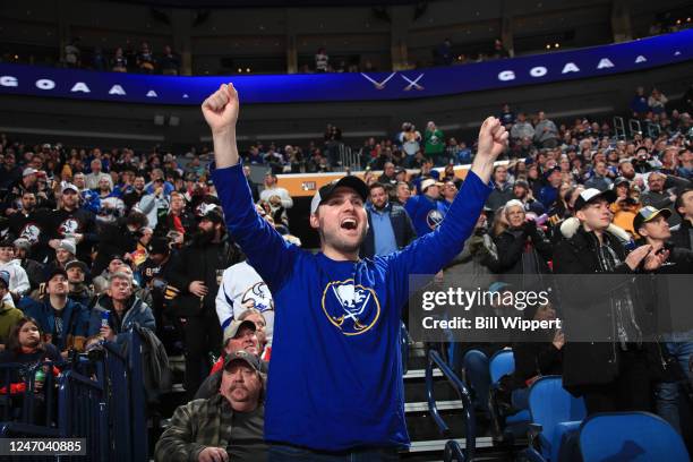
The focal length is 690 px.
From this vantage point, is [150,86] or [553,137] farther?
[150,86]

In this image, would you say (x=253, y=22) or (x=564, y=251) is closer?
(x=564, y=251)

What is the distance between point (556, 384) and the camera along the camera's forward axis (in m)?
4.18

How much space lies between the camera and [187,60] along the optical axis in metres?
23.9

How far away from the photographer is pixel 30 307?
5617 mm

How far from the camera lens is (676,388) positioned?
13.0 ft

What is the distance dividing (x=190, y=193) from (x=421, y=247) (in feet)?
28.4

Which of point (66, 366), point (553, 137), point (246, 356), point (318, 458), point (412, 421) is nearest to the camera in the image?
point (318, 458)

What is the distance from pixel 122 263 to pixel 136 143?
56.3 feet

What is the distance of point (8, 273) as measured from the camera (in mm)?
6645

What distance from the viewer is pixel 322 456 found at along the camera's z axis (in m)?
1.89

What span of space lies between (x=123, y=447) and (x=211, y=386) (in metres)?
0.94

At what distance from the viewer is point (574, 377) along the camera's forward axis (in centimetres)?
373

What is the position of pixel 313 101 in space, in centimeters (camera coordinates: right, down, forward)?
(-112, -434, 2294)

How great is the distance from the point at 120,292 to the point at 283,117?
61.0ft

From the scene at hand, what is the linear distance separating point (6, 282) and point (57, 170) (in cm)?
840

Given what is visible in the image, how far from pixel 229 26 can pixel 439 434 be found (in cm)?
2180

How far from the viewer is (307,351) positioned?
2.01 m

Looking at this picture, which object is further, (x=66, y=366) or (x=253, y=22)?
(x=253, y=22)

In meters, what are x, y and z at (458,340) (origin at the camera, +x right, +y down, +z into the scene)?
(0.91, 0.89, 5.58)

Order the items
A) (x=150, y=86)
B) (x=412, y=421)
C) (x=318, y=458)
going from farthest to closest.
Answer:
(x=150, y=86) → (x=412, y=421) → (x=318, y=458)

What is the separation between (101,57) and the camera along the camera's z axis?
69.5ft

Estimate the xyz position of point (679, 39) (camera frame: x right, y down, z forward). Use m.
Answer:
(9.93, -5.72, 20.42)
